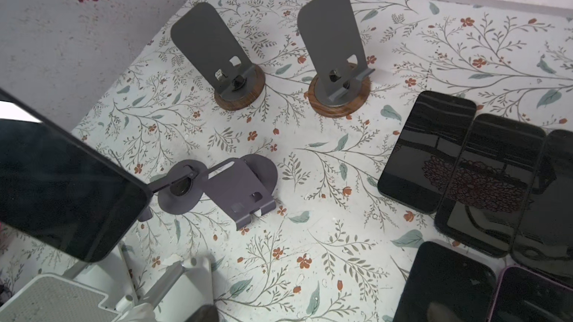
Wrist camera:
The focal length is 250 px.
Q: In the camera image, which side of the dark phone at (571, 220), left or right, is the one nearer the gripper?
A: left
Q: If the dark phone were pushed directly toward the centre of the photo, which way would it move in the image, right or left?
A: left
